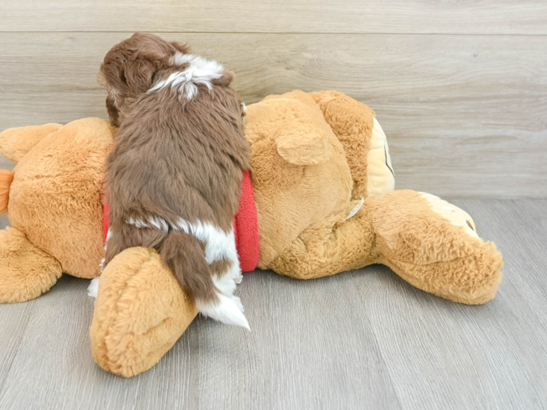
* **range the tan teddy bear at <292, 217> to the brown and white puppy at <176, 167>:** 126 mm
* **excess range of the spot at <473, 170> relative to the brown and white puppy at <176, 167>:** 225 mm
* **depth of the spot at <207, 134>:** 543 mm
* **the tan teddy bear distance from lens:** 586 mm
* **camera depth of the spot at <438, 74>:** 695 mm
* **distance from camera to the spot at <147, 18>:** 672 mm
